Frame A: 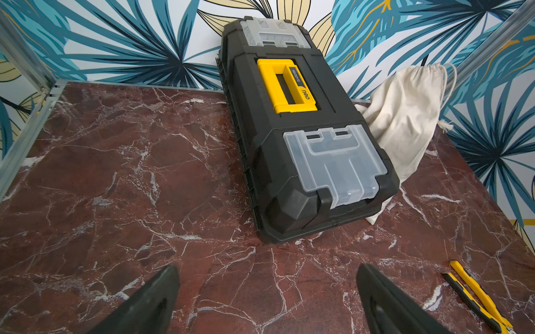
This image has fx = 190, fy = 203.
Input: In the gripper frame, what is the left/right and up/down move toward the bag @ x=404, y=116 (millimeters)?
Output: right by 206 mm, up by 25 mm
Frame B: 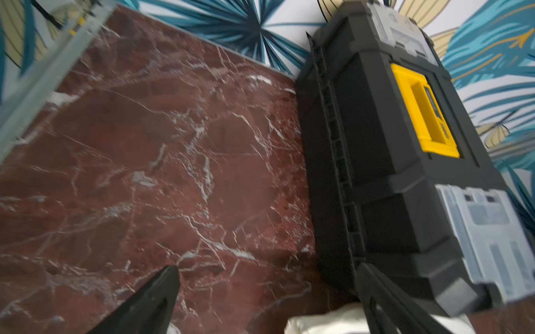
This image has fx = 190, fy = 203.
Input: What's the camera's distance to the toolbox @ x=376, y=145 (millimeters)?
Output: 213 mm
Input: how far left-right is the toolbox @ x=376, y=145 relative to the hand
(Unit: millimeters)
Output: right by 124 mm
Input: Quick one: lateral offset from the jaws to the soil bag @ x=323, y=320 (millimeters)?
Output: right by 58 mm
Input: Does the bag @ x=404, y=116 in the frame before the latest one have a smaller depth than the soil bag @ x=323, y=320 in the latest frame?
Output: nope
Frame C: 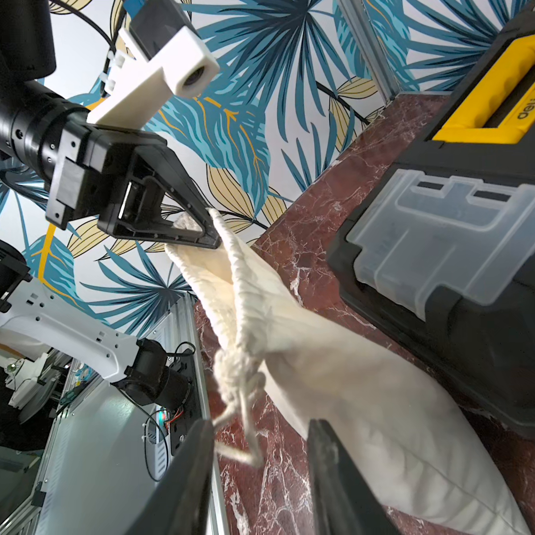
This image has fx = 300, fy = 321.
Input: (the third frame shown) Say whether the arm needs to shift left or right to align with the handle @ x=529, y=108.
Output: right
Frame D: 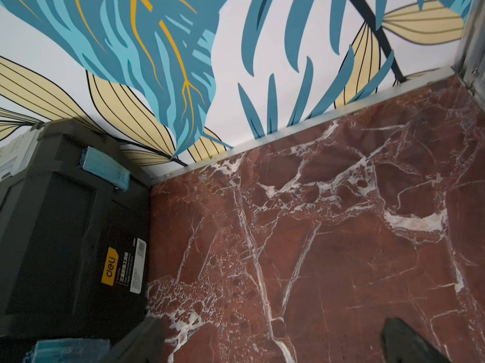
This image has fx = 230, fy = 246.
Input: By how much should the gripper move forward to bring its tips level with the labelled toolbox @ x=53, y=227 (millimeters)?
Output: 169 mm
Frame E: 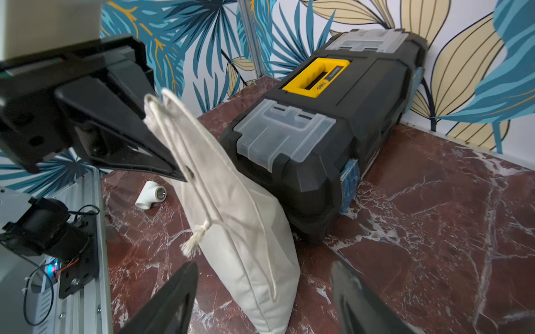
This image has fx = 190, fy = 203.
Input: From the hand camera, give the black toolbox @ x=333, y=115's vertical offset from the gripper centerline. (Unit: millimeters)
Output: up by 28 mm
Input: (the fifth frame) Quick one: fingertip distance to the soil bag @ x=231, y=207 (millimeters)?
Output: 52 mm
